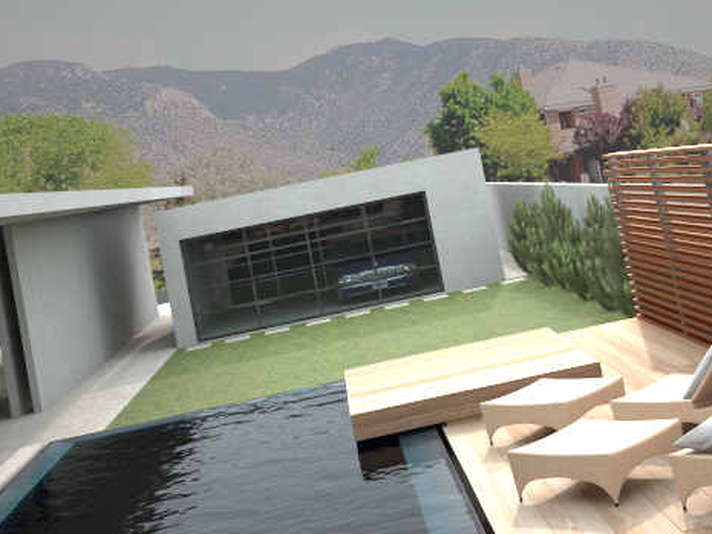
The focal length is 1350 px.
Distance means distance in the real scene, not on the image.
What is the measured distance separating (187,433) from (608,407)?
14.8 ft

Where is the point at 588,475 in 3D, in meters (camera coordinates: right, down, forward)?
(1.30, 1.14, 7.78)

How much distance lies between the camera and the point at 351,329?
24914mm

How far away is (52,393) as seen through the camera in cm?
2306

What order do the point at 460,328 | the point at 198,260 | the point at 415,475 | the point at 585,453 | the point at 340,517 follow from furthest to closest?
the point at 198,260 > the point at 460,328 > the point at 415,475 > the point at 340,517 > the point at 585,453

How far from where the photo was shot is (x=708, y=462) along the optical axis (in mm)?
7155

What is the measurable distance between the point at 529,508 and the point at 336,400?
5403 mm

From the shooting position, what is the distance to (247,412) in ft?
44.8

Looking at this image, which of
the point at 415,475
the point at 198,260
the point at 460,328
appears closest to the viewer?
the point at 415,475

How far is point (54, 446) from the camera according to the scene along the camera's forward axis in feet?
46.3

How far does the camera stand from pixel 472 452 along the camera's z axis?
9.78 metres

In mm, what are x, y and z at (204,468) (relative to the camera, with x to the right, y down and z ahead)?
(-1201, 1581, 11288)

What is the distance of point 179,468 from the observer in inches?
454

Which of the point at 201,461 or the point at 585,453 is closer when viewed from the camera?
the point at 585,453

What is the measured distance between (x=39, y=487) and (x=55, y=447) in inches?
78.6

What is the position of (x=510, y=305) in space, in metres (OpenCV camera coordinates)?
(2.66, 0.64, 23.51)

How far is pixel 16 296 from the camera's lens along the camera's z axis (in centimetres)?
2199

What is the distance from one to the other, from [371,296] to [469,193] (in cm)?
291

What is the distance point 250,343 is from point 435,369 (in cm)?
1429

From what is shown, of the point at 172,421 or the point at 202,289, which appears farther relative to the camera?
the point at 202,289

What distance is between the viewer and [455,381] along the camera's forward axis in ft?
37.2

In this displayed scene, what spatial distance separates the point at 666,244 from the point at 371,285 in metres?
16.1

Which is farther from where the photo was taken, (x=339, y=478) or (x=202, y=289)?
(x=202, y=289)
